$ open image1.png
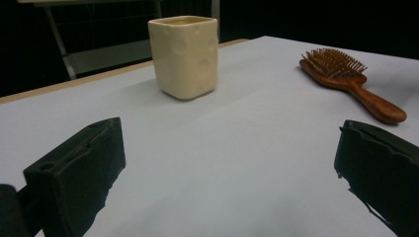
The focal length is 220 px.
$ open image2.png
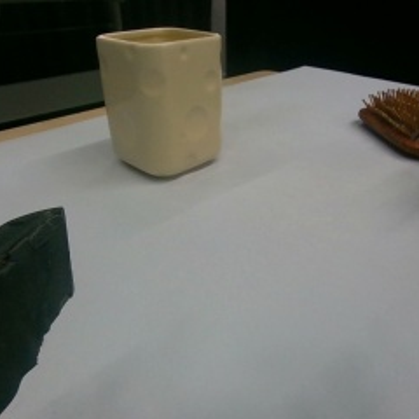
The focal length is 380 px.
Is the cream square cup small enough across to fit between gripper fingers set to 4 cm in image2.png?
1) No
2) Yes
1

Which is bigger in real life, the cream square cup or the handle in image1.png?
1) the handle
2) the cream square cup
2

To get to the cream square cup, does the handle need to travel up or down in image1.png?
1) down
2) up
2

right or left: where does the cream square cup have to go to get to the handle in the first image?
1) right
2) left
1

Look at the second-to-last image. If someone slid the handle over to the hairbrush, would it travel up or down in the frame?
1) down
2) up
2

